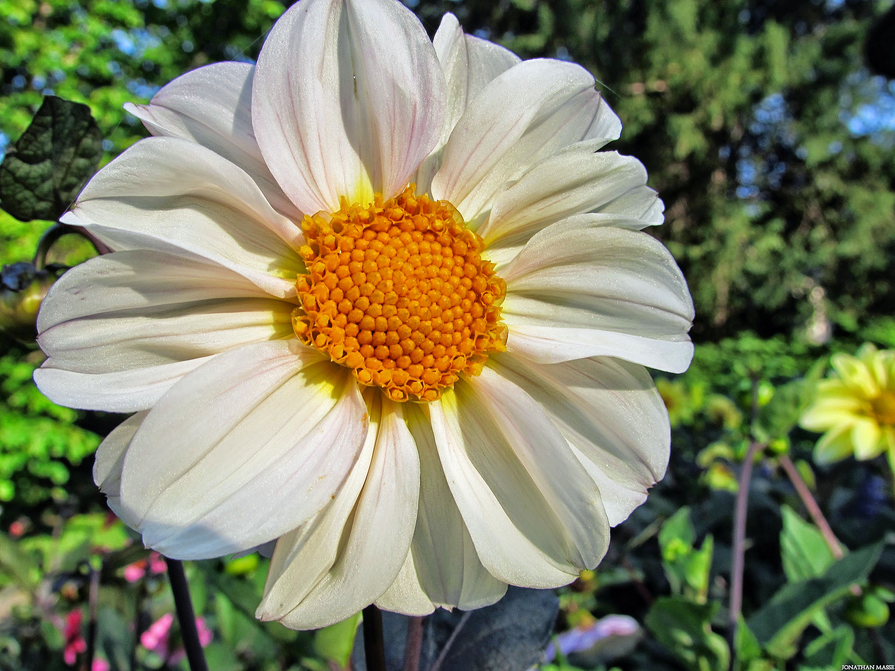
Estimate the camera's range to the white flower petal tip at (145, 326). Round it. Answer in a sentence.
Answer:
It's about 11 cm away.
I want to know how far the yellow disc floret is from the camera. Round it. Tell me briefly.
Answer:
Depth: 12 cm.
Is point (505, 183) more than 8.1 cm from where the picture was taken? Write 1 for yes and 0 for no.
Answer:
1
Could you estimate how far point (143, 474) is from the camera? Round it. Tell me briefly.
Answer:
About 10 cm.
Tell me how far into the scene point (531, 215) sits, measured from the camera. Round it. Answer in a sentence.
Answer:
Point (531, 215) sits about 12 cm away.
